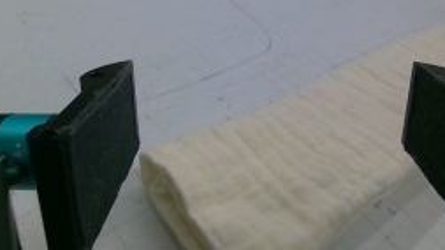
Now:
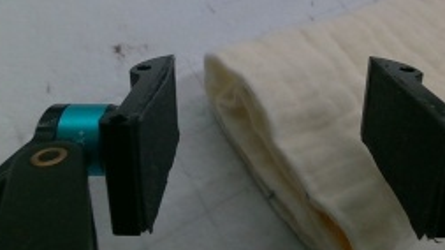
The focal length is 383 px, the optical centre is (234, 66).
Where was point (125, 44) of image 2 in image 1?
hidden
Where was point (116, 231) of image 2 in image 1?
on the gripper
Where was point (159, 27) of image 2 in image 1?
hidden
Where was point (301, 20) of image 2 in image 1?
[220, 120]
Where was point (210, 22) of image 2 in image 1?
[146, 127]
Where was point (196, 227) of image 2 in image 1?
out of view
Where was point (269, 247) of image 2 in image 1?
out of view
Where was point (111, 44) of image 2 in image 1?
hidden
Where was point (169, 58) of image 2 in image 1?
on the gripper
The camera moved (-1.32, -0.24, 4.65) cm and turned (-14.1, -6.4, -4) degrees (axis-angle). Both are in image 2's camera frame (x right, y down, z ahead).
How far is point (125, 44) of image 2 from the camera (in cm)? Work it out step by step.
Same point in image 1: hidden, so can't triangulate
Estimated depth ≈ 14.3 cm
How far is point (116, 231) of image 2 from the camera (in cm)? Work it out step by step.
Same point in image 1: it moves with the camera, so can't triangulate
Estimated depth ≈ 7.1 cm
